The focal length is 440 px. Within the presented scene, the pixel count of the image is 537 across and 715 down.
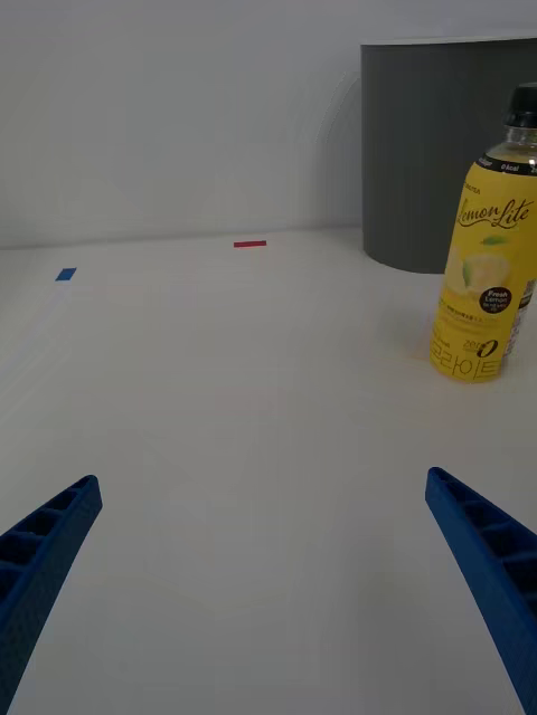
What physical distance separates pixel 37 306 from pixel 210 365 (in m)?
0.25

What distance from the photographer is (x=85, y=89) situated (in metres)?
0.54

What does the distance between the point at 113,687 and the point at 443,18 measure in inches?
27.38

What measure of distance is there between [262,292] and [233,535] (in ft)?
1.03

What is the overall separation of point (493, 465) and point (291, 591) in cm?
15.6

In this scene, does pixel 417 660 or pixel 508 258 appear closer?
pixel 417 660

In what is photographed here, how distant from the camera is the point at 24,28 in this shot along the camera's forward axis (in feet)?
1.65

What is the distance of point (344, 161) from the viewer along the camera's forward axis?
0.60m

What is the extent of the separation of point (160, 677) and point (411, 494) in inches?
6.55

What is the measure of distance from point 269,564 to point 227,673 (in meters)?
0.05

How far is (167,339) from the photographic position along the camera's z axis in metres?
0.44

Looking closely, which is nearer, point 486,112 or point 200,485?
point 200,485

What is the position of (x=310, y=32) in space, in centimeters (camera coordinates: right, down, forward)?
(5.2, -38.8, 51.6)

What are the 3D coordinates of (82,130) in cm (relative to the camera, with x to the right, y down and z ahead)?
(-24.0, -29.9, 56.6)

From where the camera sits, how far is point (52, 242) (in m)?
0.65

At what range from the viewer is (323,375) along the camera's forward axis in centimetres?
37.6

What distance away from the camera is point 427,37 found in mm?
523

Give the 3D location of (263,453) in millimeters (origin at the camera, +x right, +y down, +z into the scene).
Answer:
(-2, 65, 306)

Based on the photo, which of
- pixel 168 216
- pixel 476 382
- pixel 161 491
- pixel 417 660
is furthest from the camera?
pixel 168 216

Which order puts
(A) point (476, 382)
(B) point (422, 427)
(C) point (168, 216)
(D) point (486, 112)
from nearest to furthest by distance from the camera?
1. (B) point (422, 427)
2. (A) point (476, 382)
3. (D) point (486, 112)
4. (C) point (168, 216)

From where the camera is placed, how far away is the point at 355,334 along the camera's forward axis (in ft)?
1.41

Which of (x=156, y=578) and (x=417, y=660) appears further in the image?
(x=156, y=578)

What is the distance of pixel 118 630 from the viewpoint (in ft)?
0.71
